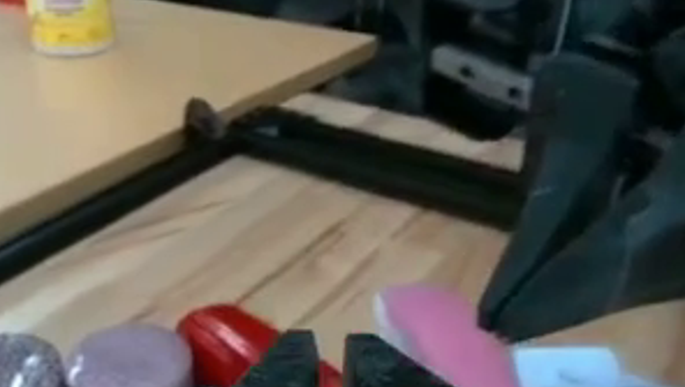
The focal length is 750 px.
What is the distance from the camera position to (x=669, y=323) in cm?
49.3

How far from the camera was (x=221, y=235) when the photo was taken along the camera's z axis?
1.802 ft

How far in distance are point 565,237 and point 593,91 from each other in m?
0.04

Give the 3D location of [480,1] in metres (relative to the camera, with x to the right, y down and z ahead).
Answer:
(0.042, -0.060, 0.246)

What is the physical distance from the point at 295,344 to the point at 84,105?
721mm

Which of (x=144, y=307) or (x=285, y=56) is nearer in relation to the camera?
(x=144, y=307)

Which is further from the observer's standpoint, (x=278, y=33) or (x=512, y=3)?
(x=278, y=33)

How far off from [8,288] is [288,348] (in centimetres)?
42.9

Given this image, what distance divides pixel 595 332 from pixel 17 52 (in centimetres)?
78.1

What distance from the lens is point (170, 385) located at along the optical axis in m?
0.33

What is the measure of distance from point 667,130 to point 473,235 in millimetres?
353

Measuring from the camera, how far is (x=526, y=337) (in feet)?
0.62

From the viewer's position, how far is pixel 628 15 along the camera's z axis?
0.753ft

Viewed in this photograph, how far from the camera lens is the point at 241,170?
2.145 ft

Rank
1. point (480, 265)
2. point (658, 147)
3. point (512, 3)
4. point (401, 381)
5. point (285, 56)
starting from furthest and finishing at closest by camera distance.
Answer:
point (285, 56) → point (480, 265) → point (512, 3) → point (658, 147) → point (401, 381)

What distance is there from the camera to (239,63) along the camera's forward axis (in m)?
0.91

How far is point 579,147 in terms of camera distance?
0.686 feet

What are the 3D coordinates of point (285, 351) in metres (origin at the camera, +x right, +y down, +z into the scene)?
(-0.008, 0.020, 0.097)

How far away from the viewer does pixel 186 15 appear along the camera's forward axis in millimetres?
1139

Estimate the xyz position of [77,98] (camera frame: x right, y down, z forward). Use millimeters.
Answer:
(-286, -103, 783)

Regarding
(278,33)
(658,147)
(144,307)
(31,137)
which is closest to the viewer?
(658,147)

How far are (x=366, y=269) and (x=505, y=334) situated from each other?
33.3 centimetres

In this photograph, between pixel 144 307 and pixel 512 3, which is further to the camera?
pixel 144 307
